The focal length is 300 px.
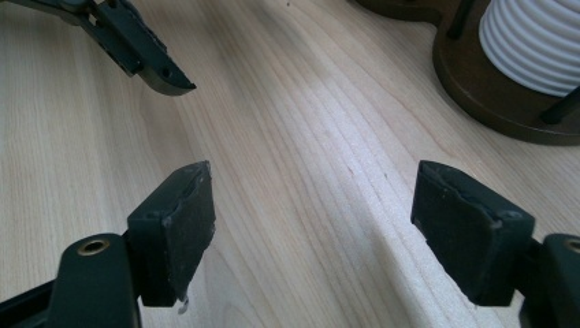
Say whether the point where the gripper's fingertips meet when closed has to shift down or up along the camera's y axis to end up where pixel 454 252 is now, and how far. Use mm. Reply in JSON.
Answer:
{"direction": "down", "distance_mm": 17}

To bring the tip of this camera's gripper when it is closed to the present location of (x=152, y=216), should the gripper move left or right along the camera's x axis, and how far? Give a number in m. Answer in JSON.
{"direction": "left", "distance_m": 0.039}

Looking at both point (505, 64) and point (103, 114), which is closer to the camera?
point (505, 64)

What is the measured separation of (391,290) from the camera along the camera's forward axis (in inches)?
5.02

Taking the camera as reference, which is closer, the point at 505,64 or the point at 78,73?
the point at 505,64

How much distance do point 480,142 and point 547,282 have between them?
10.7 centimetres

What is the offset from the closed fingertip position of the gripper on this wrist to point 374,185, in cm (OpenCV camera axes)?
(3.3, 0.4, 3.5)

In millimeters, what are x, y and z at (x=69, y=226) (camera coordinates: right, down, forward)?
(-121, 34, 162)

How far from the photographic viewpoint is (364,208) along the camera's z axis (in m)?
0.143

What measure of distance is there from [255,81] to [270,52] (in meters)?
0.024

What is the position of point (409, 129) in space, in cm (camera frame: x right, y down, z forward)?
(6.4, -1.8, 15.7)

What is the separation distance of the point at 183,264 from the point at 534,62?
0.544ft

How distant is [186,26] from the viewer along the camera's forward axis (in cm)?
21.4

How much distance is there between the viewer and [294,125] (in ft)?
0.551

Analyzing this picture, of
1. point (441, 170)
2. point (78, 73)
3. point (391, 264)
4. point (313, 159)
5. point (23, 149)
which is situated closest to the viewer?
point (441, 170)

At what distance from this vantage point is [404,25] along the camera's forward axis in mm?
186

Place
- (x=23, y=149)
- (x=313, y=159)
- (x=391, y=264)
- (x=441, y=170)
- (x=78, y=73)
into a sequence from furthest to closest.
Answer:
(x=78, y=73) → (x=23, y=149) → (x=313, y=159) → (x=391, y=264) → (x=441, y=170)

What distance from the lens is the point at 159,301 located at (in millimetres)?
70

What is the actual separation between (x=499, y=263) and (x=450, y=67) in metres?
0.122

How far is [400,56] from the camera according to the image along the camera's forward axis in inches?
6.97

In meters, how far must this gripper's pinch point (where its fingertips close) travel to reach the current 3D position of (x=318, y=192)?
0.039

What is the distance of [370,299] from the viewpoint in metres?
0.127

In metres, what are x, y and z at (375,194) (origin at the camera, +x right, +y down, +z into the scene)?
(0.042, 0.015, 0.146)

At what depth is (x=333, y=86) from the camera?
175 mm

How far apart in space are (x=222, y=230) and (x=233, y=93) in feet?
0.275

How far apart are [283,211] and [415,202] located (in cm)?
6.8

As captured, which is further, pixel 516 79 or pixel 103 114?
pixel 103 114
